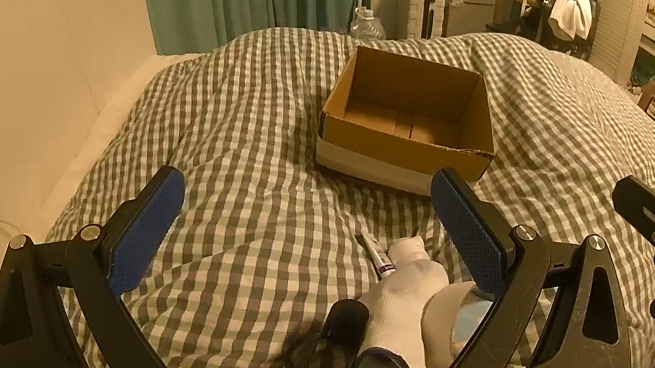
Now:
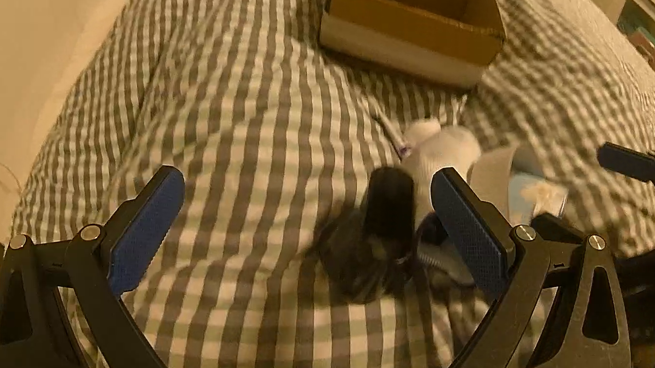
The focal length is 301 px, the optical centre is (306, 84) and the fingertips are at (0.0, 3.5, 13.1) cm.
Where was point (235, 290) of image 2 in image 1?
out of view
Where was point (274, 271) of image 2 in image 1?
out of view
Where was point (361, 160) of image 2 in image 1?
[335, 285]
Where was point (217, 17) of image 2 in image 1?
[219, 135]
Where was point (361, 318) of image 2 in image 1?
out of view
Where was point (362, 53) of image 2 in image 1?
[354, 173]
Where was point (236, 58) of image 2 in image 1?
[231, 185]
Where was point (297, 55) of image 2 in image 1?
[290, 181]
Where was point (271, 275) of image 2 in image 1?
out of view
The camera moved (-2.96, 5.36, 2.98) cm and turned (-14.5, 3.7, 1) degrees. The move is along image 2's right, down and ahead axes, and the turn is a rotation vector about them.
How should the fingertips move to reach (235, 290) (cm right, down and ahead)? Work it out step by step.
Match in image 1: out of view, so can't triangulate
Depth by eye: about 13.1 cm
Right of the camera: about -3.8 cm
Down from the camera: about 11.1 cm
From the fingertips = (right, down, depth) - fingertips = (-3.8, 11.1, 13.1) - (0.0, 3.5, 13.1) = (-3.8, 7.6, 0.0) cm
Between the fingers? no
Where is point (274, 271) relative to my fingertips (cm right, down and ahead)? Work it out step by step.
Match in image 1: out of view, so can't triangulate
Depth by eye: about 14.5 cm
Right of the camera: about -1.8 cm
Down from the camera: about 10.5 cm
From the fingertips = (right, down, depth) - fingertips = (-1.8, 10.5, 14.5) - (0.0, 3.5, 13.1) = (-1.8, 7.0, 1.4) cm
Between the fingers? no
